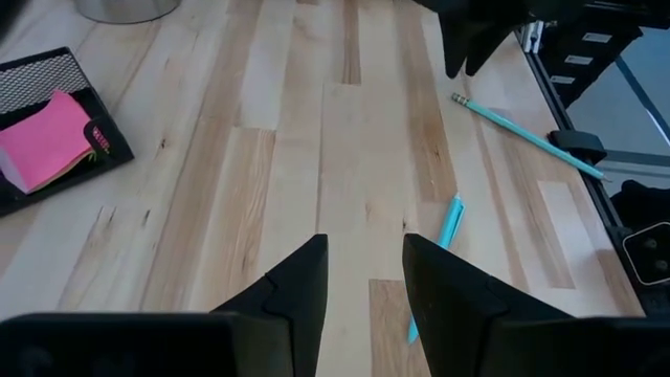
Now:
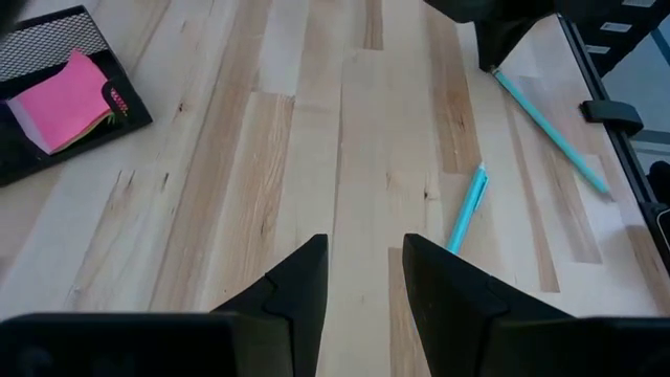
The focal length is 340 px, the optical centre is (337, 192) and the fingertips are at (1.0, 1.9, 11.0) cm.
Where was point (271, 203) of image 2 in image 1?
[253, 237]
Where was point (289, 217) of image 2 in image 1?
[271, 251]
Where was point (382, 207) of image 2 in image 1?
[362, 238]
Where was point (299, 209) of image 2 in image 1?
[281, 243]
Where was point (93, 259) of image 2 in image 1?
[71, 297]
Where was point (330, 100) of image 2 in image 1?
[311, 133]
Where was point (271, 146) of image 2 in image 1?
[253, 180]
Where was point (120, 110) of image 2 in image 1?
[102, 148]
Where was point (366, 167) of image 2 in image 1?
[346, 198]
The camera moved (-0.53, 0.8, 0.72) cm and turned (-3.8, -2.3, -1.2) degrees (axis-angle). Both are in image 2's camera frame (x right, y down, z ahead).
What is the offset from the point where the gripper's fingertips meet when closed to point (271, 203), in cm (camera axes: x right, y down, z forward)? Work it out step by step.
In image 1: (253, 237)
Lens distortion: small
Without the rotation = (253, 237) rotated by (3.8, 2.3, 1.2) degrees = (267, 212)
Shift in y = 212 − 203 = 9 px, too small to triangulate
Depth by eye ≈ 27.1 cm
Right of the camera = (x − centre x) × depth / focal length = (271 − 337) × 27.1 / 340 = -5.3 cm
Down from the camera = (y − centre y) × depth / focal length = (203 − 192) × 27.1 / 340 = 0.9 cm
From the fingertips = (right, down, depth) − fingertips = (-5.3, 0.9, 27.1) − (1.0, 1.9, 11.0) = (-6.3, -1.0, 16.1) cm
If I closed now, would that point be between the fingertips? no
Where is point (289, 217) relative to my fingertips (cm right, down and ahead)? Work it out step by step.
In image 1: (271, 251)
Lens distortion: small
Without the rotation = (271, 251) rotated by (3.8, 2.3, 1.2) degrees = (285, 226)
Shift in y = 226 − 217 = 9 px, too small to triangulate
Depth by eye ≈ 26.7 cm
Right of the camera = (x − centre x) × depth / focal length = (289 − 337) × 26.7 / 340 = -3.8 cm
Down from the camera = (y − centre y) × depth / focal length = (217 − 192) × 26.7 / 340 = 2.0 cm
From the fingertips = (right, down, depth) − fingertips = (-3.8, 2.0, 26.7) − (1.0, 1.9, 11.0) = (-4.8, 0.1, 15.7) cm
If I closed now, would that point be between the fingertips? no
